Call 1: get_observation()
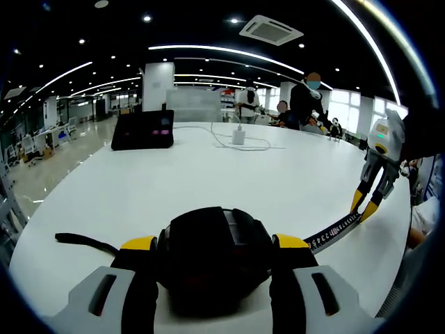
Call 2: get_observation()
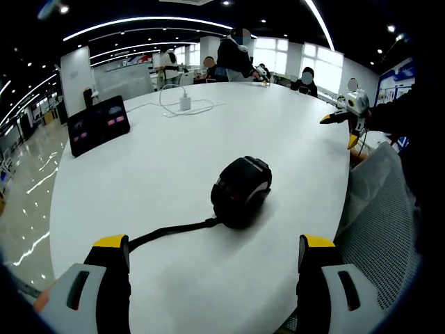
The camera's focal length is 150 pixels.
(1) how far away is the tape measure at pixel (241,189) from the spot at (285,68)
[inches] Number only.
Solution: 237.8
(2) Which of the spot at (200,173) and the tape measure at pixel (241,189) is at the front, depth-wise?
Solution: tape measure at pixel (241,189)
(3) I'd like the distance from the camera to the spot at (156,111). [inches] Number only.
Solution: 22.1
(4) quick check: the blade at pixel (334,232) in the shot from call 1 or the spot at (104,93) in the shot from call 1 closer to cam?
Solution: blade at pixel (334,232) in the shot from call 1
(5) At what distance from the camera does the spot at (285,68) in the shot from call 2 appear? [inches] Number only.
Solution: 164.0
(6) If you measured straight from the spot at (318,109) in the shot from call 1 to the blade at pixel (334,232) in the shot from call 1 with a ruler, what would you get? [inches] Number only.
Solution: 54.4
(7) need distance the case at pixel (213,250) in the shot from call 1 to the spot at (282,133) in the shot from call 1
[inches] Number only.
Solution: 39.7
